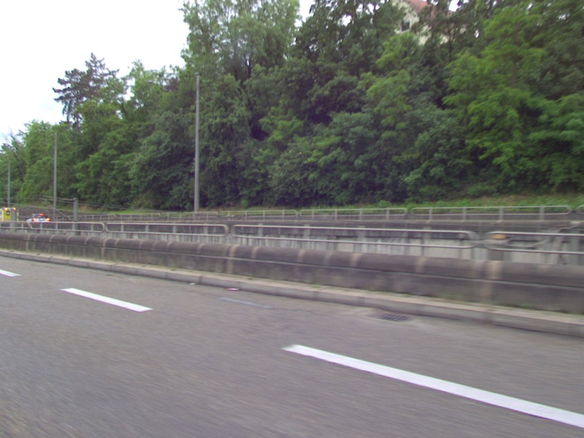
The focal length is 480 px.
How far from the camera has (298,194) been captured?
107 feet

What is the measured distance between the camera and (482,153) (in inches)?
1040

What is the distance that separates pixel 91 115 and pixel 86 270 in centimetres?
4617

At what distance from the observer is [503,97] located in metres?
23.9

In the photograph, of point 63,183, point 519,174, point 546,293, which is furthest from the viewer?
point 63,183

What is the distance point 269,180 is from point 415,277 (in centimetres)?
2864

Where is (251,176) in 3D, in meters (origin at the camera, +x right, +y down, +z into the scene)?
(-3.04, -3.17, 35.71)

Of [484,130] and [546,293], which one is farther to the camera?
[484,130]

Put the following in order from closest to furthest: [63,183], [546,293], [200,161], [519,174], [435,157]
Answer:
[546,293]
[519,174]
[435,157]
[200,161]
[63,183]

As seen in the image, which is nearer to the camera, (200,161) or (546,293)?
(546,293)

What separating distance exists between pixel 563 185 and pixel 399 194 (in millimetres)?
8460

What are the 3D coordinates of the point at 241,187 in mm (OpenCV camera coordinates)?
(-3995, -2405, 37125)

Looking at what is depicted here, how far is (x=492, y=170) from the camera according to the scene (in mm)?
25805

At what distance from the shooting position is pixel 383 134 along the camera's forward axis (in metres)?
28.0

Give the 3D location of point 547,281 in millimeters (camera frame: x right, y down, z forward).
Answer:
(3383, 809, 6491)

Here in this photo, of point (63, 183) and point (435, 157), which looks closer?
point (435, 157)

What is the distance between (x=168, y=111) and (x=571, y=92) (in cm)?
3858

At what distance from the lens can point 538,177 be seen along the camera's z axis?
24.1m

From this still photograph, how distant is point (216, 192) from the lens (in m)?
39.0

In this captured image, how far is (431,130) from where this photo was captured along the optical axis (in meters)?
26.2

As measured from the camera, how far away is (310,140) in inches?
1314

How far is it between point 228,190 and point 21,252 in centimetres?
2174

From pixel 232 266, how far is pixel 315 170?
2256 cm
